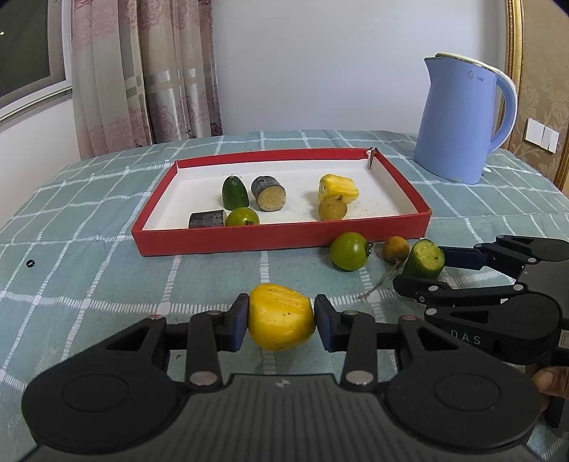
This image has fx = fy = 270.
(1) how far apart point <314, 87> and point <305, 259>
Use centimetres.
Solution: Roughly 109.0 cm.
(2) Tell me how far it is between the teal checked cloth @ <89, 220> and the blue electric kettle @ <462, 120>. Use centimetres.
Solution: Roughly 62.0 cm.
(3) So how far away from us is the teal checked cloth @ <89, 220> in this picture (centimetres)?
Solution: Roughly 31.9 cm.
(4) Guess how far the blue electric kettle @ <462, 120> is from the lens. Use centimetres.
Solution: Roughly 34.6 cm.
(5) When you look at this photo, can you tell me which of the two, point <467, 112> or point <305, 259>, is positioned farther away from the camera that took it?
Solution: Point <467, 112>.
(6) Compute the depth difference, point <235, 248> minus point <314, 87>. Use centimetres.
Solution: Roughly -82.1 cm.
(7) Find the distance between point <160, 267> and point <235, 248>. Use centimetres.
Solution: Roughly 8.0 cm.
